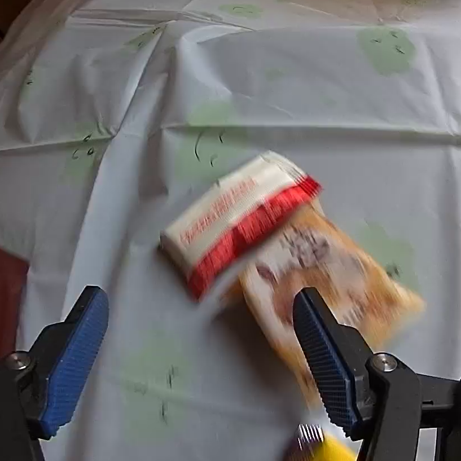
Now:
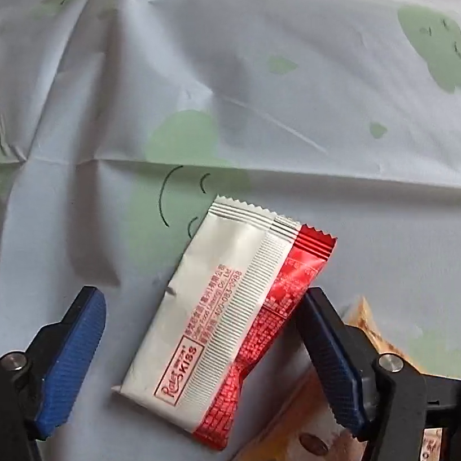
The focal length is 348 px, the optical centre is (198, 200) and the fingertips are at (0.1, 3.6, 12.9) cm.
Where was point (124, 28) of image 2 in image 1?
[179, 58]
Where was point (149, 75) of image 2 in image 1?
[194, 83]
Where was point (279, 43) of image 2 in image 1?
[275, 61]
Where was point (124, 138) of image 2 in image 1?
[178, 116]
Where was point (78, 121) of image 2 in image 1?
[150, 112]
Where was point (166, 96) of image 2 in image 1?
[203, 94]
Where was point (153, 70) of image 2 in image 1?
[196, 81]
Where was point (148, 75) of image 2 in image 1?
[193, 83]
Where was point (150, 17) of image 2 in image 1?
[196, 51]
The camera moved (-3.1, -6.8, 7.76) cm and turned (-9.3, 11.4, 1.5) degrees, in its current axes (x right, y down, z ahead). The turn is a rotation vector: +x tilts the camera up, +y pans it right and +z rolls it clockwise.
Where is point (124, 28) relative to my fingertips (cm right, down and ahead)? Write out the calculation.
In image 1: (179, 58)
Lens distortion: large, but it mostly cancels out here
Without the rotation = (179, 58) rotated by (9.3, -11.4, -1.5) degrees = (98, -18)
Disparity in y = -18 - 28 = -46 px
Pixels from centre = -18 - 200 = -218 px
Depth = (focal length × move down - pixels from centre × move ahead) / disparity = (348 × (-6.8) - (-218) × 7.76) / (-46) = (-2366.4 - (-1691.68)) / (-46) = -674.72 / (-46) = 14.7 cm
Right of the camera ≈ -3.5 cm
Down from the camera ≈ -8.1 cm
Offset = (right, down, depth) - fingertips = (-3.5, -8.1, 14.7) - (0.1, 3.6, 12.9) = (-3.6, -11.7, 1.8) cm
Between the fingers? no
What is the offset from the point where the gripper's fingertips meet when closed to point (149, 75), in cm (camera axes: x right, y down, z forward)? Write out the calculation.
In image 1: (194, 83)
Lens distortion: small
Without the rotation = (194, 83) rotated by (9.3, -11.4, -1.5) degrees = (116, 13)
Disparity in y = 13 - 75 = -62 px
Pixels from centre = 13 - 200 = -187 px
Depth = (focal length × move down - pixels from centre × move ahead) / disparity = (348 × (-6.8) - (-187) × 7.76) / (-62) = (-2366.4 - (-1451.12)) / (-62) = -915.28 / (-62) = 14.8 cm
Right of the camera ≈ -2.2 cm
Down from the camera ≈ -5.6 cm
Offset = (right, down, depth) - fingertips = (-2.2, -5.6, 14.8) - (0.1, 3.6, 12.9) = (-2.3, -9.2, 1.9) cm
Between the fingers? no
